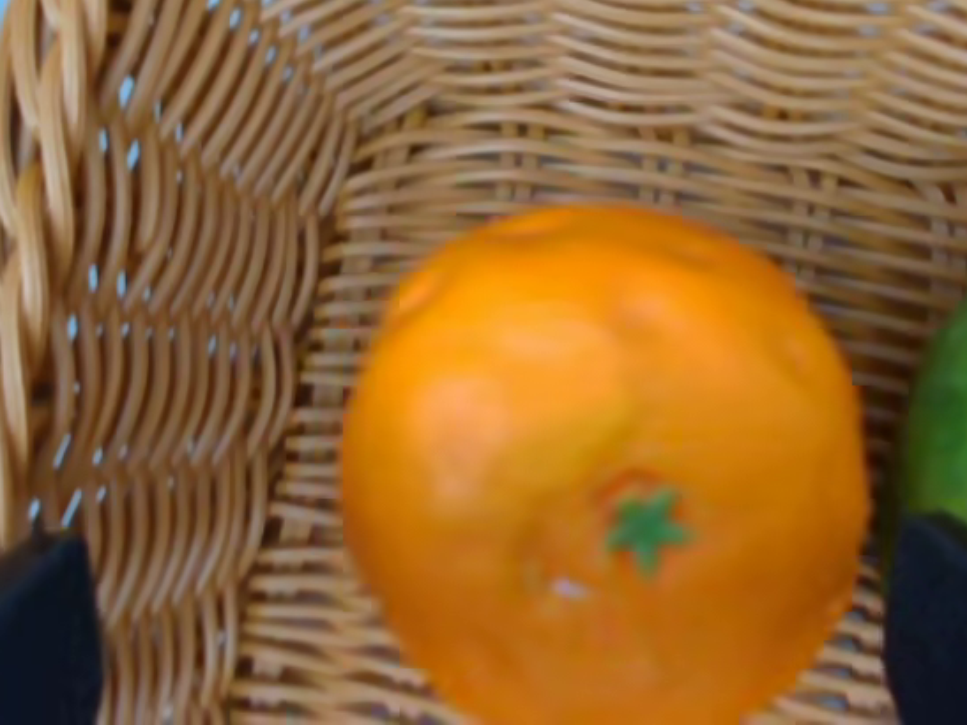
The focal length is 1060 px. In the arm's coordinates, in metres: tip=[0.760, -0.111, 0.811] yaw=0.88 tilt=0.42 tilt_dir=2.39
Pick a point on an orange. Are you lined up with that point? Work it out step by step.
Orange: pixel (607, 499)
Going straight down, the gripper lands at: (486, 555)
Error right in the image ≈ 0.015 m
Error up in the image ≈ 0.007 m
Image right, in the arm's axes = (cos(yaw), sin(yaw)) = (cos(0.88), sin(0.88)) = (0.637, 0.771)
Image up, in the arm's axes = (-sin(yaw), cos(yaw)) = (-0.771, 0.637)
Move = error right · image right + error up · image up = 0.015 · (0.637, 0.771) + 0.007 · (-0.771, 0.637) = (0.004, 0.016) m
New position = tip + move = (0.760, -0.111) + (0.004, 0.016) = (0.764, -0.095) m
Distance to move = √(0.004² + 0.016²) = 0.016 m
Lined up (within 0.02 m)? 0.016 < 0.02, so yes
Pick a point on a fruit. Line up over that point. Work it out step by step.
Fruit: pixel (960, 455)
Going straight down, the gripper lands at: (486, 555)
Error right in the image ≈ 0.066 m
Error up in the image ≈ 0.011 m
Image right, in the arm's axes = (cos(yaw), sin(yaw)) = (cos(0.88), sin(0.88)) = (0.637, 0.771)
Image up, in the arm's axes = (-sin(yaw), cos(yaw)) = (-0.771, 0.637)
Move = error right · image right + error up · image up = 0.066 · (0.637, 0.771) + 0.011 · (-0.771, 0.637) = (0.034, 0.058) m
New position = tip + move = (0.760, -0.111) + (0.034, 0.058) = (0.794, -0.053) m
Distance to move = √(0.034² + 0.058²) = 0.067 m
Lined up before the move (within 0.02 m)? 0.067 ≥ 0.02, so no
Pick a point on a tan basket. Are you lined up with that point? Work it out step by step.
Tan basket: pixel (269, 83)
Going straight down, the gripper lands at: (486, 555)
Error right in the image ≈ -0.032 m
Error up in the image ≈ 0.068 m
Image right, in the arm's axes = (cos(yaw), sin(yaw)) = (cos(0.88), sin(0.88)) = (0.637, 0.771)
Image up, in the arm's axes = (-sin(yaw), cos(yaw)) = (-0.771, 0.637)
Move = error right · image right + error up · image up = -0.032 · (0.637, 0.771) + 0.068 · (-0.771, 0.637) = (-0.073, 0.019) m
New position = tip + move = (0.760, -0.111) + (-0.073, 0.019) = (0.687, -0.092) m
Distance to move = √((-0.073)² + 0.019²) = 0.075 m
Lined up (within 0.02 m)? 0.075 ≥ 0.02, so no
